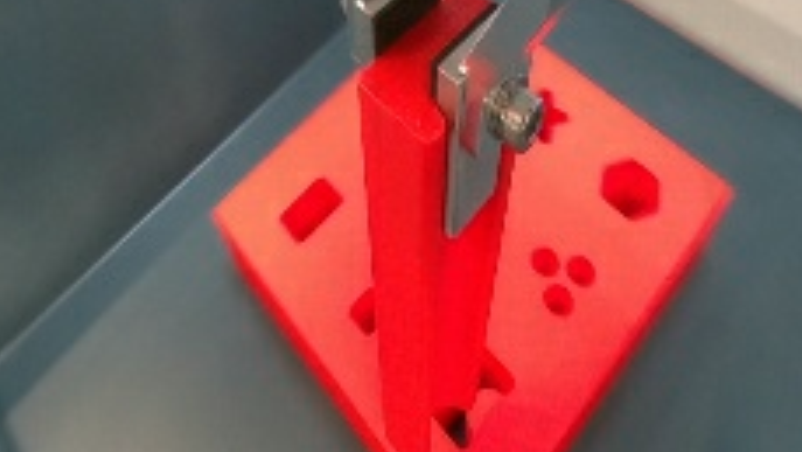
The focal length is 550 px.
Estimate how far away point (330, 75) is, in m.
0.463
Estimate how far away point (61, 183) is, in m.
0.371
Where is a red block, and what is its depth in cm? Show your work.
Location: (604, 218)
Opposite edges: (284, 144), (604, 388)
Size in the image = √((604 − 284)² + (388 − 144)²) = 402 px
Real size ≈ 23.0 cm
Distance = focal length × real size ÷ size in the image = 550 × 23.0 ÷ 402 = 31.5 cm
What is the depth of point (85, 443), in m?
0.344
